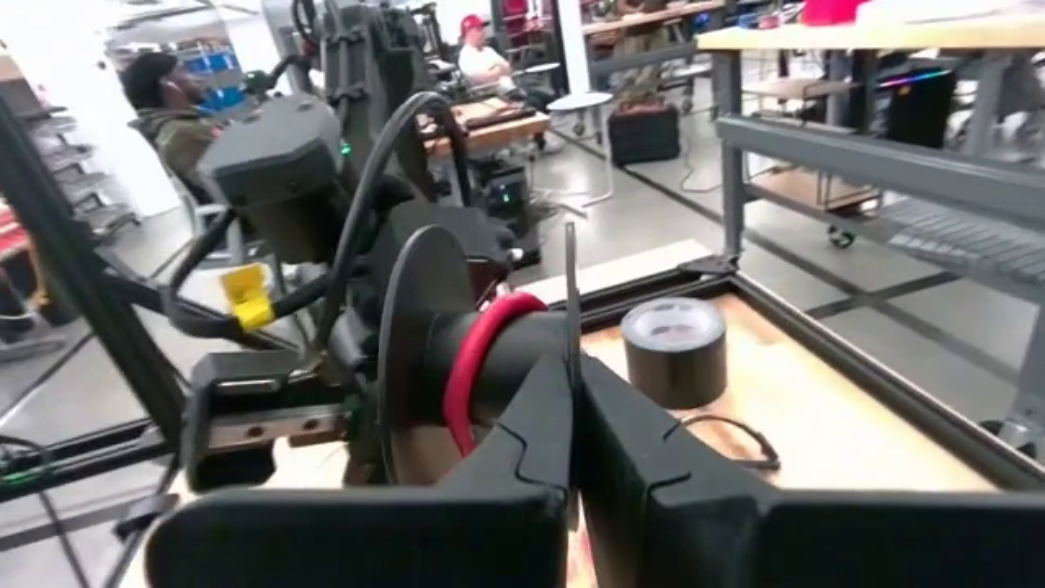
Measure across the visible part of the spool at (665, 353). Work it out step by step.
Physical size ≈ 9.7 cm
Opposite edges: (626, 353), (725, 353)
Size in pixels = 725 - 626 = 99 px
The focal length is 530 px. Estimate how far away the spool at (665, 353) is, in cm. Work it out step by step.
Distance = focal length * physical size / size in pixels = 530 * 9.7 / 99 = 51.9 cm
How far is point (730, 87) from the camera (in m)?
1.892
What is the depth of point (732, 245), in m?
2.172
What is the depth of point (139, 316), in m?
0.583
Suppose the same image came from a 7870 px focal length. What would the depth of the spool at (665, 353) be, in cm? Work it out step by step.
Distance = focal length * physical size / size in pixels = 7870 * 9.7 / 99 = 771.1 cm
